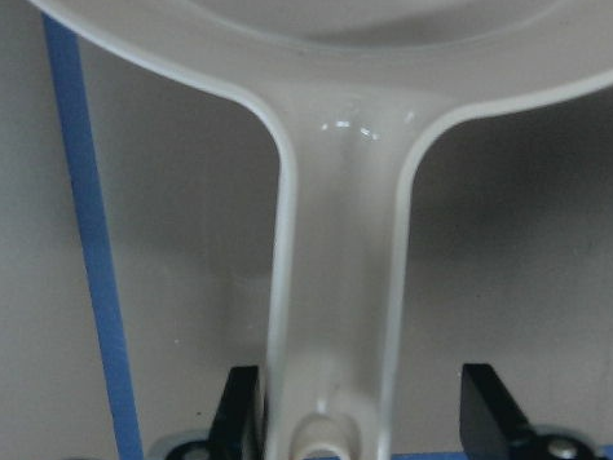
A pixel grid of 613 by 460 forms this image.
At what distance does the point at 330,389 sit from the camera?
5.94 inches

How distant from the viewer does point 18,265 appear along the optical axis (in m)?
0.216

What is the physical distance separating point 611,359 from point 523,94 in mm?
135

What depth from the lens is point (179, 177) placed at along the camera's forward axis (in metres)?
0.206

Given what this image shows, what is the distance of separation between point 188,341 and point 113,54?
10.3 cm

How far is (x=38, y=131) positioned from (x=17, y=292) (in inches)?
2.36

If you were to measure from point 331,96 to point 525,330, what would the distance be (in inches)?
4.97

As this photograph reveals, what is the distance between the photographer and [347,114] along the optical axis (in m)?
0.152

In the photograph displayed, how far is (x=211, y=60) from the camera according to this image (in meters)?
0.154

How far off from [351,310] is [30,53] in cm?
13.1

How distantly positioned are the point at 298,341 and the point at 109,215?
95 millimetres

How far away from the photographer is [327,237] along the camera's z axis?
0.498ft

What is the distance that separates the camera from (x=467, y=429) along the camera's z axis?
0.463ft

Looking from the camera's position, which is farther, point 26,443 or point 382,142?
point 26,443

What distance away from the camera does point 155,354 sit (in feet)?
0.743

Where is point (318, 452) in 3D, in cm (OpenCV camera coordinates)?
(0.5, 9.0, 24.1)

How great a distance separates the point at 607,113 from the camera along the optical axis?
0.199 meters

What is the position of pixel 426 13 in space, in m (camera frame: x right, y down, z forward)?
(0.037, -0.067, 0.187)

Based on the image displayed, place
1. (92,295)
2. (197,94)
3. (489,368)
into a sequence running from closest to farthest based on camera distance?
(489,368) → (197,94) → (92,295)

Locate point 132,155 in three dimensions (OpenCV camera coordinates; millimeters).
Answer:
(-58, -25, 203)

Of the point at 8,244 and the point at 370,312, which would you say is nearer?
the point at 370,312

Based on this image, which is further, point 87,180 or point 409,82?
point 87,180

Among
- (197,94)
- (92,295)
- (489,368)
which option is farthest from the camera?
(92,295)
